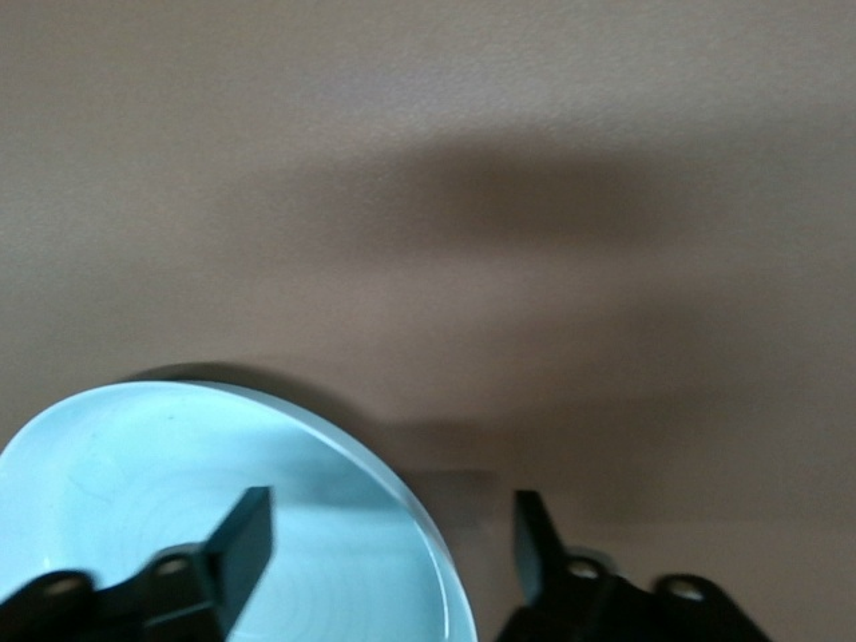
Operator: How far apart are the jaw tips and the light-blue plate located at [126, 471]? Answer in a sentence.
Robot: The gap between the jaw tips and the light-blue plate located at [126, 471] is about 10.2 cm.
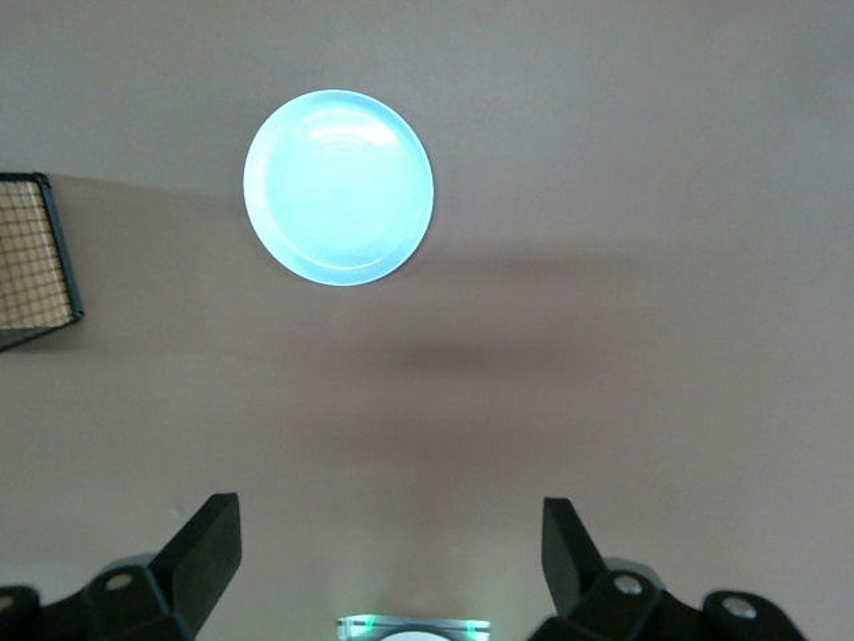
Operator: How far apart are the jaw tips and the light-blue plate located at [336, 172]? Answer in a sentence.
Robot: The gap between the jaw tips and the light-blue plate located at [336, 172] is about 41.2 cm.
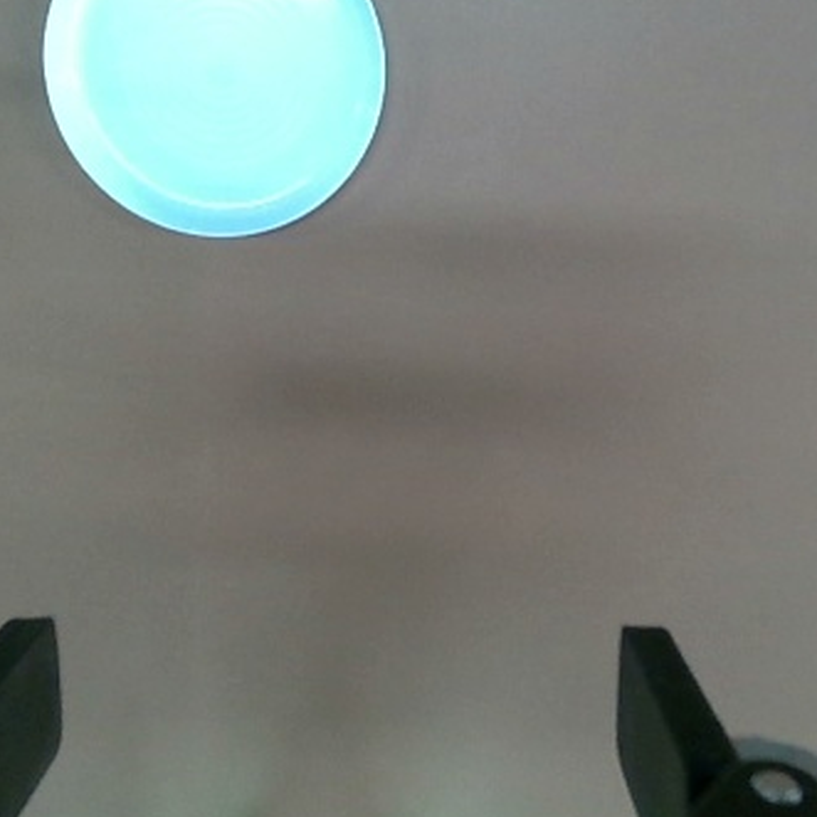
Operator: How far apart are the jaw tips and the light-blue plate located at [211, 38]? Answer in a sentence.
Robot: The gap between the jaw tips and the light-blue plate located at [211, 38] is about 43.4 cm.
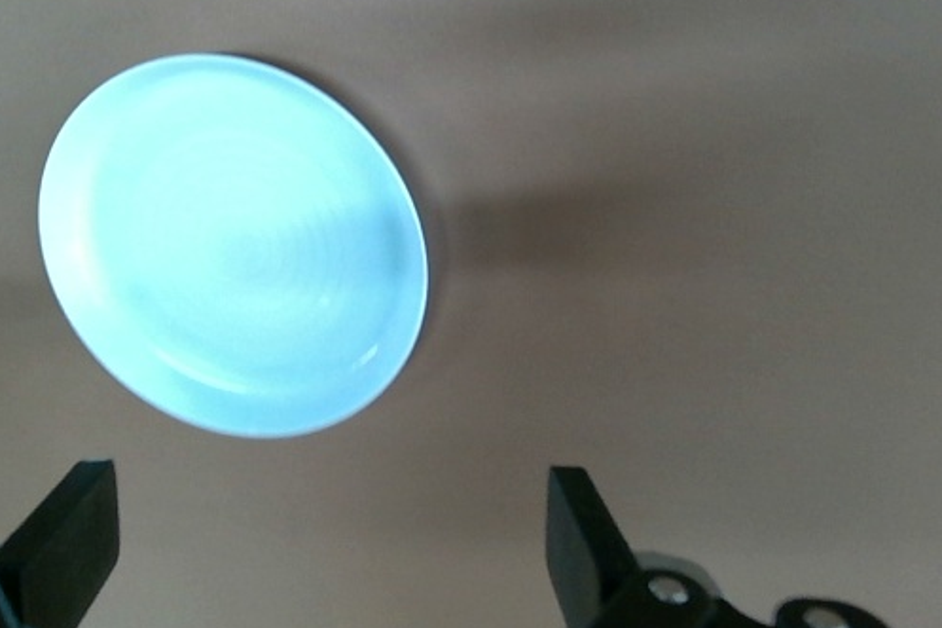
Operator: How far apart are the jaw tips and the light-blue plate located at [234, 241]? Answer in a sentence.
Robot: The gap between the jaw tips and the light-blue plate located at [234, 241] is about 19.8 cm.
